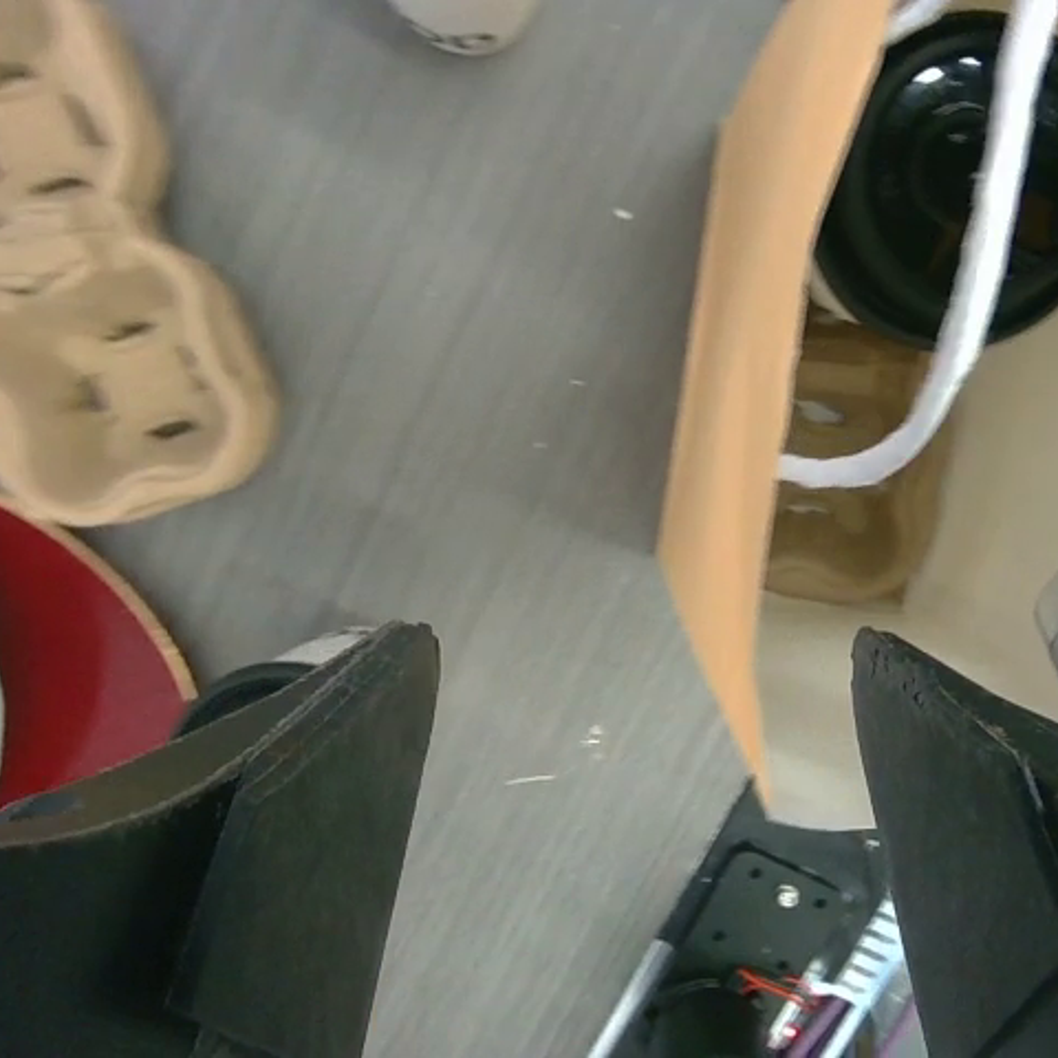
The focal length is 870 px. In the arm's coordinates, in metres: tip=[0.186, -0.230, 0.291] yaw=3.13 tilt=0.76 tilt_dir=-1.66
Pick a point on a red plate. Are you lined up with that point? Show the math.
Red plate: at (98, 684)
Where the gripper would land if lowered straight down: (609, 505)
Gap right in the image: about -0.240 m
Gap up in the image: about -0.081 m
Image right, in the arm's axes = (cos(yaw), sin(yaw)) = (cos(3.13), sin(3.13)) = (-1.000, 0.012)
Image up, in the arm's axes = (-sin(yaw), cos(yaw)) = (-0.012, -1.000)
Move = gap right * image right + gap up * image up = -0.240 * (-1.000, 0.012) + (-0.081) * (-0.012, -1.000) = (0.241, 0.078) m
Goal = tip + move = (0.186, -0.230) + (0.241, 0.078) = (0.427, -0.152) m
Length of the move = sqrt(0.241^2 + 0.078^2) = 0.253 m
Lined up (within 0.02 m)? 0.253 >= 0.02, so no
